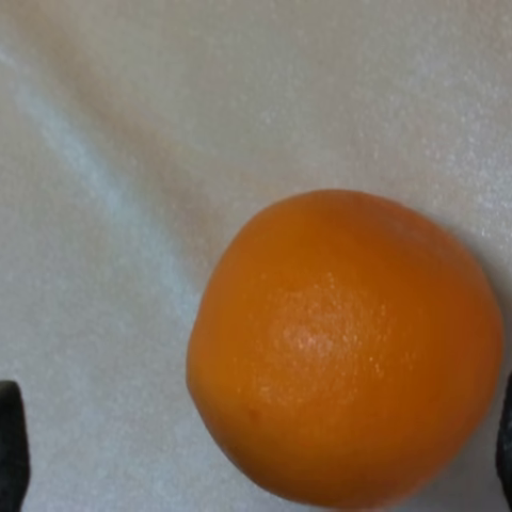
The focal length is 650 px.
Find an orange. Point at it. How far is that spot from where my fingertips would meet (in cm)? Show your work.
Where the fingertips would meet: pixel (258, 418), depth ~ 12.0 cm
Orange: pixel (344, 360), depth ~ 13.5 cm
Forward = object depth - fingertip depth = 13.5 - 12.0 = 1.5 cm
Right of the fingertips ~ 1.8 cm
Down from the fingertips ~ -0.8 cm
Straight-line distance = sqrt(forward**2 + right**2 + down**2) = sqrt(1.5**2 + 1.8**2 + (-0.8)**2) = 2.5 cm
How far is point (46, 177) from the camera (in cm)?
20.1
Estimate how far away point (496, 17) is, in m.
0.180
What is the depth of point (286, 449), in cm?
14.1
